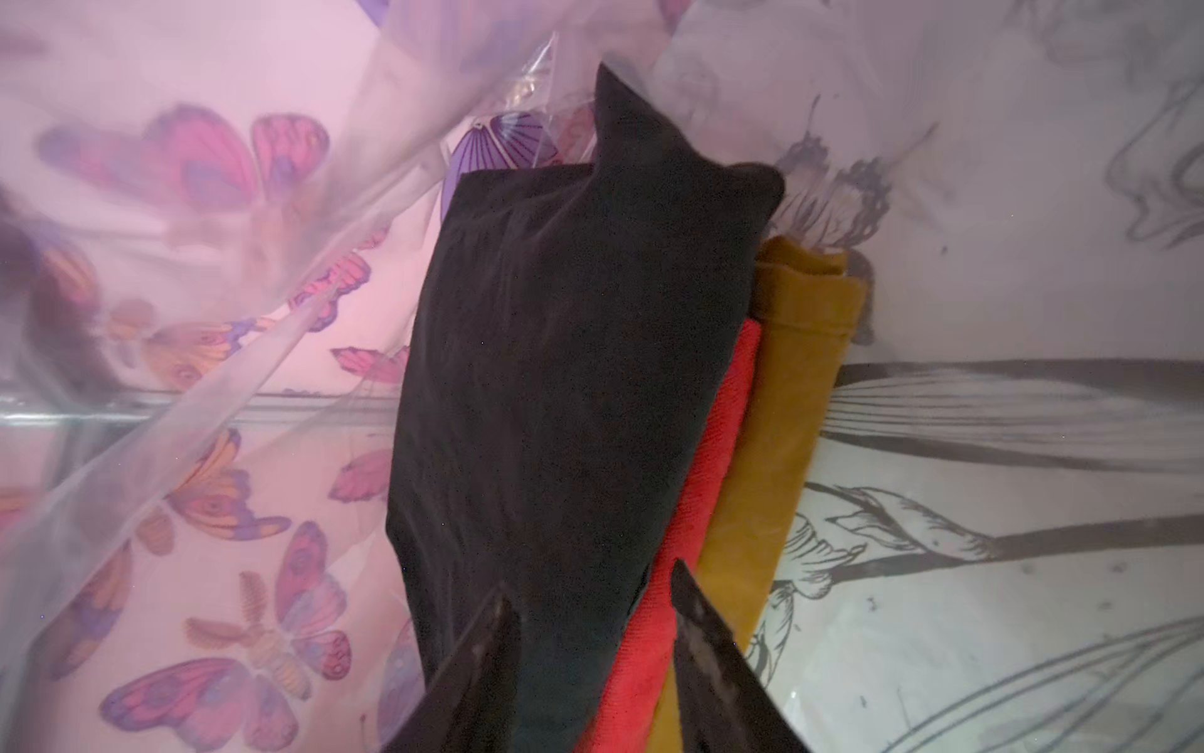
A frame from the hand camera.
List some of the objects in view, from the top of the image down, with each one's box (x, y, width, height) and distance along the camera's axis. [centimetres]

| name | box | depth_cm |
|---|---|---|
| clear plastic sheet | [0, 0, 1204, 753] | 33.8 |
| black folded cloth | [387, 68, 396, 685] | 13.6 |
| mustard yellow folded cloth | [647, 237, 218, 516] | 11.6 |

